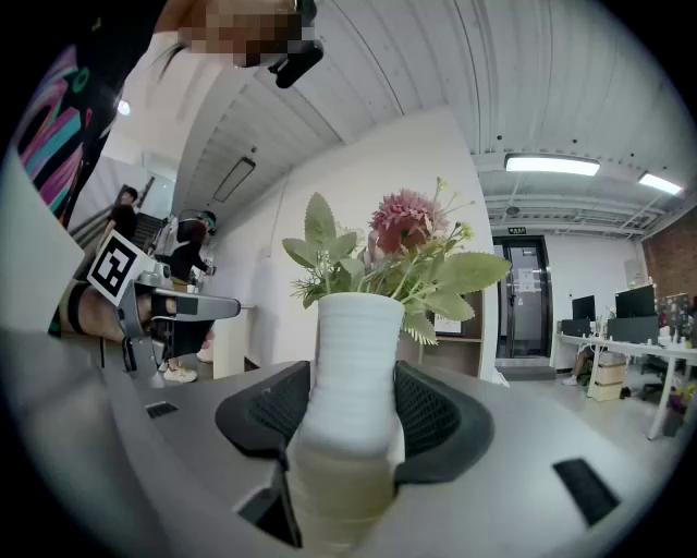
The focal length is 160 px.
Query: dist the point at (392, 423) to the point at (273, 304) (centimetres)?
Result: Roughly 161cm.
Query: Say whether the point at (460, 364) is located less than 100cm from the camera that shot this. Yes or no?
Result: yes
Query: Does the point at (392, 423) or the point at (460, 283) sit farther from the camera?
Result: The point at (460, 283).
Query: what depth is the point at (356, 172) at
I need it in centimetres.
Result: Estimated at 133cm.
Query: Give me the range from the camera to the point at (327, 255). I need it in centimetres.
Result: I'd say 12cm.
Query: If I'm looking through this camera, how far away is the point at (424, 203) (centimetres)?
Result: I'd estimate 11cm.
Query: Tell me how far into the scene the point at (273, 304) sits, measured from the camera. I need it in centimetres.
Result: The camera is 148cm from the point at (273, 304).
